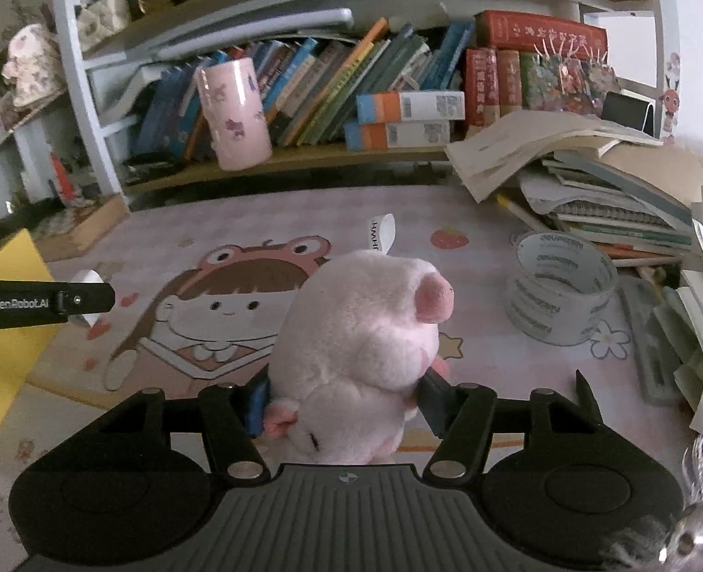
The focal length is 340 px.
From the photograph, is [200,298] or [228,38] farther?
[228,38]

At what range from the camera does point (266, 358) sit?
23.1cm

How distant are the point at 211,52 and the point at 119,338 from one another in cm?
46.9

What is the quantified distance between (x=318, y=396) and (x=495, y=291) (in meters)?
0.199

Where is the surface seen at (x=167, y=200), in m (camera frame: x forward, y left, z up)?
(0.583, 0.354, 0.166)

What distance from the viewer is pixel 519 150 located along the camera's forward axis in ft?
0.891

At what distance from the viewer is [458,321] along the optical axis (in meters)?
0.236

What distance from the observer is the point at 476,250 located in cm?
30.3

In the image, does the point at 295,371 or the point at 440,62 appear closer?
the point at 295,371

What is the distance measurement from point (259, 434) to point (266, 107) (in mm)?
515

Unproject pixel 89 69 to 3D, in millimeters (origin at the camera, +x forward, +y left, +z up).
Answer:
(387, 468, 391)

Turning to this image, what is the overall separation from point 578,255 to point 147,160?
2.210 ft

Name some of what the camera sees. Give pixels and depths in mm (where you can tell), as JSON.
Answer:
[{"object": "fluffy pink plush pig", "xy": [358, 345], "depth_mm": 106}, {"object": "clear tape roll", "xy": [559, 292]}]

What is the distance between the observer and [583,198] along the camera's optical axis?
0.241 m

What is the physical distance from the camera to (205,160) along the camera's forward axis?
1.804ft

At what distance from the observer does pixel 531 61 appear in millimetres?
408

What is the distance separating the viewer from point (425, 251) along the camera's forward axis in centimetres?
31.1

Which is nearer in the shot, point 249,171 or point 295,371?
point 295,371
